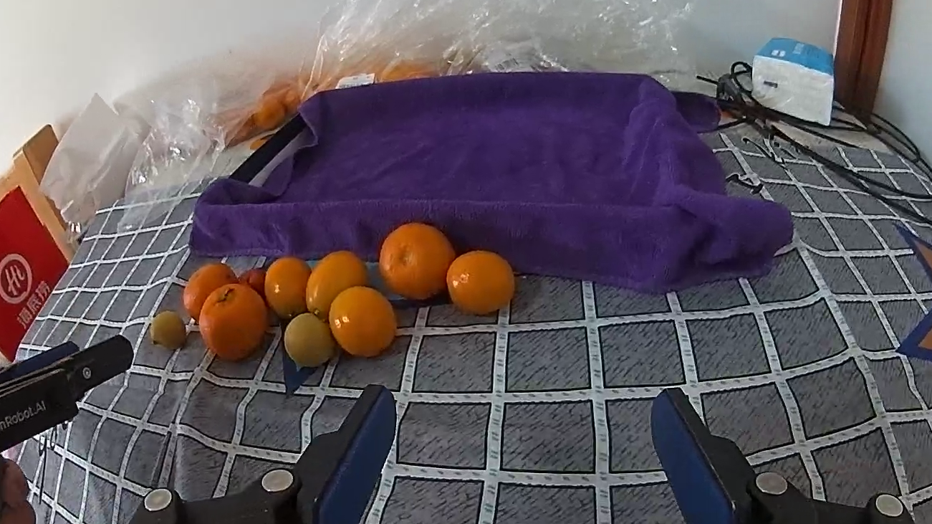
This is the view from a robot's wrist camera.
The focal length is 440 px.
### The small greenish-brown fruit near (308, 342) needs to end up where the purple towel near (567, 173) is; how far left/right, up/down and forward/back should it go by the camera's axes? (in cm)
Right: 13.3 centimeters / up: 10.2 centimeters / forward: 10.3 centimeters

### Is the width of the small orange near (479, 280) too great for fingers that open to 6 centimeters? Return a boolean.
False

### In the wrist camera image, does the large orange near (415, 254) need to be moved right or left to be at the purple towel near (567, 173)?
Right

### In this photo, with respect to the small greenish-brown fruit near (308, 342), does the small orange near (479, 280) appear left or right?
Right

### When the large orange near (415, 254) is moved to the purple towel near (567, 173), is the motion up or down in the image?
Up

